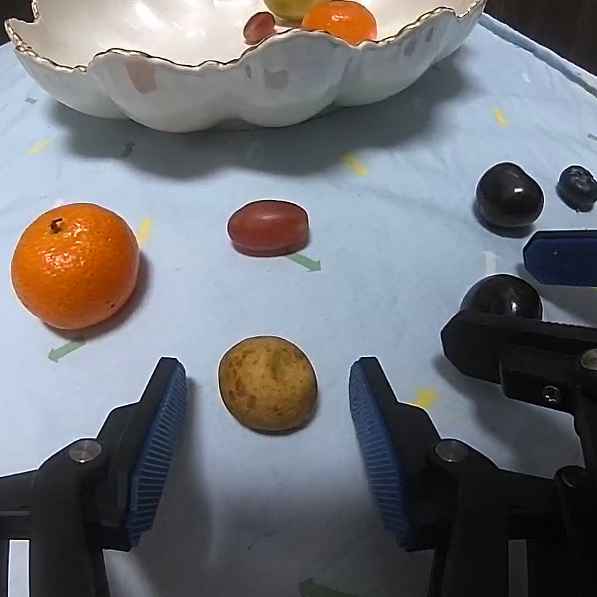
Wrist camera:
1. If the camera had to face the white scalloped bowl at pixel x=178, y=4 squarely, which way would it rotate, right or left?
Left
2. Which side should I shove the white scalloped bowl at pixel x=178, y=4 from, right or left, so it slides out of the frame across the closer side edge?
Right
